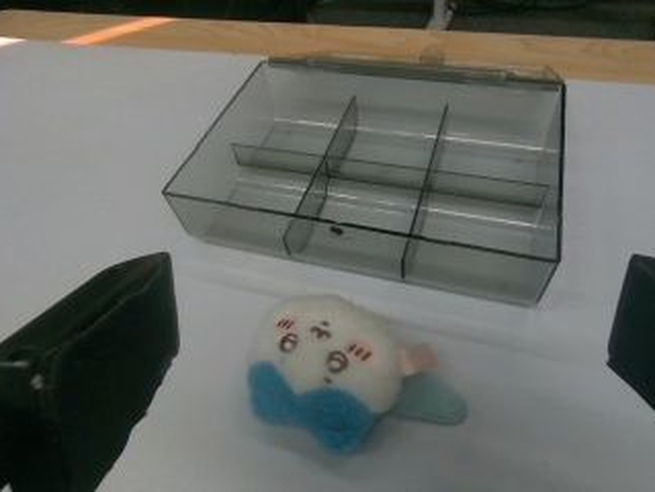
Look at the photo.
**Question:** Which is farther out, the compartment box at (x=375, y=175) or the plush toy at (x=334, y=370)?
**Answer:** compartment box

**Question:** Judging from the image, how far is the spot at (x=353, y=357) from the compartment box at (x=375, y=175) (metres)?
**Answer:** 0.117

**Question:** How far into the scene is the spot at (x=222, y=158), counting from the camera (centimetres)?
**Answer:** 26.1

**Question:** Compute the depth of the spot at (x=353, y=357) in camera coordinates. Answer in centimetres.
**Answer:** 17.0

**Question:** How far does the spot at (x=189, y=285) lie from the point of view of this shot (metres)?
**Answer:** 0.241

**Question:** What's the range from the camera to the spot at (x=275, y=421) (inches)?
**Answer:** 6.9

